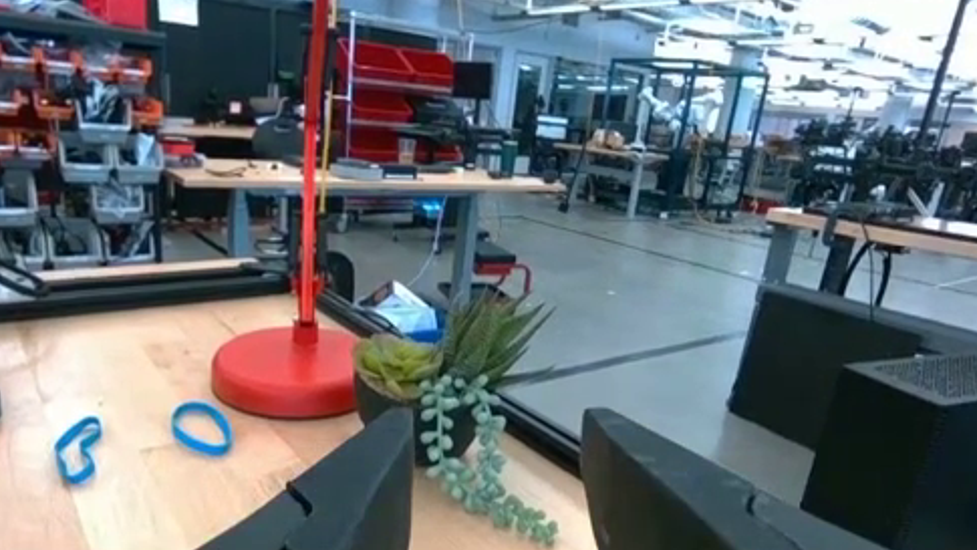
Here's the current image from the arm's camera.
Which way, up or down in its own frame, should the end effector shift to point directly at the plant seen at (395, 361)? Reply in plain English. In gripper coordinates, pointing straight at the plant seen at (395, 361) requires the gripper to move down.
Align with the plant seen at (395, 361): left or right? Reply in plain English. Relative to the end effector, the plant seen at (395, 361) falls on the left.
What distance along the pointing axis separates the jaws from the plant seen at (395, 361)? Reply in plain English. Counting only the direction the gripper points, the plant seen at (395, 361) is ahead of the jaw tips by 0.311 meters.
